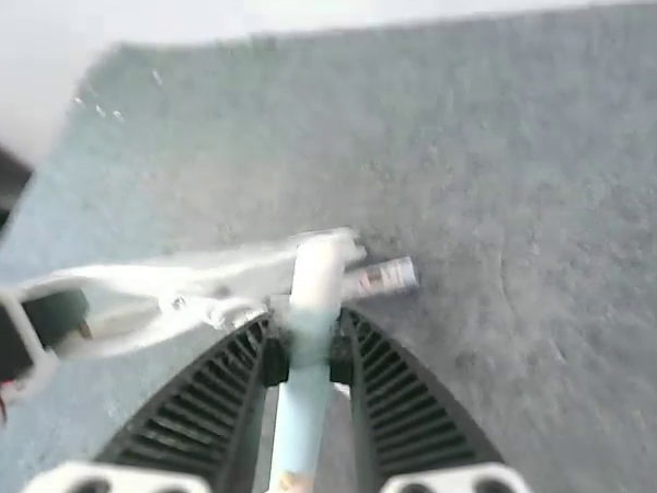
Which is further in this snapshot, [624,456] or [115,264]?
[115,264]

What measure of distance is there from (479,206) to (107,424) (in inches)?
14.32

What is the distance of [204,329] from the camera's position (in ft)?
1.440

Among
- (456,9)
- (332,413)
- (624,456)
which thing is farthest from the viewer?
(456,9)

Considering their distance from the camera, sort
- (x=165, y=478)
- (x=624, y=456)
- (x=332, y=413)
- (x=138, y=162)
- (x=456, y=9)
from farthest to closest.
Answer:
(x=138, y=162) → (x=456, y=9) → (x=332, y=413) → (x=624, y=456) → (x=165, y=478)

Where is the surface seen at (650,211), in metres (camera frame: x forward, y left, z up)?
(0.324, -0.215, 0.023)

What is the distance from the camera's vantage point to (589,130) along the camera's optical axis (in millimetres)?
370

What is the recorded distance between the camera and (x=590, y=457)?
0.914 ft

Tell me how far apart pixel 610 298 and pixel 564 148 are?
123mm

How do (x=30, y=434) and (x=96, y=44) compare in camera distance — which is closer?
(x=30, y=434)

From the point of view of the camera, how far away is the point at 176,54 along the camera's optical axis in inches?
26.02

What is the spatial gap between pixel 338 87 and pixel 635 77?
0.263 metres

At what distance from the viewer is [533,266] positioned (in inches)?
13.40

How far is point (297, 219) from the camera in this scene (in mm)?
449

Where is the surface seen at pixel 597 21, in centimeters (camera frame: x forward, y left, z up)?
(40.9, -22.6, 18.9)

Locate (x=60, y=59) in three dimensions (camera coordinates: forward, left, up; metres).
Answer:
(0.646, 0.345, 0.241)

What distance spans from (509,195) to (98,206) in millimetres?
458

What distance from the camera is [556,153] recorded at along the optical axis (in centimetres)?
37.2

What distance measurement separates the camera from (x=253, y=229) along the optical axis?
1.532ft

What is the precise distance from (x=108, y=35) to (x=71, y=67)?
0.316ft

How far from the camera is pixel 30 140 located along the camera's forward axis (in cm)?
85.2

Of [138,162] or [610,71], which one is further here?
[138,162]

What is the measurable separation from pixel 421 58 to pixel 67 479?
0.472 meters
